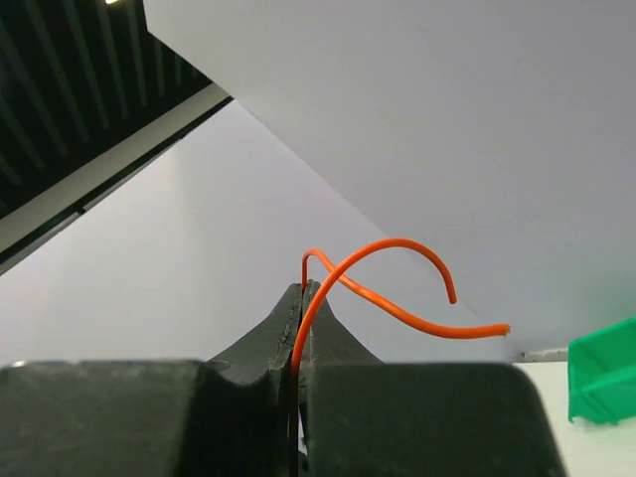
The distance from the camera to the pale lilac wall seen at (x=447, y=99) is 0.60 m.
Looking at the spot at pixel (x=50, y=84) and the spot at pixel (x=100, y=111), the camera sits closer to the spot at pixel (x=50, y=84).
The distance of the spot at pixel (x=236, y=445) from the spot at pixel (x=491, y=133) is about 0.64 m.
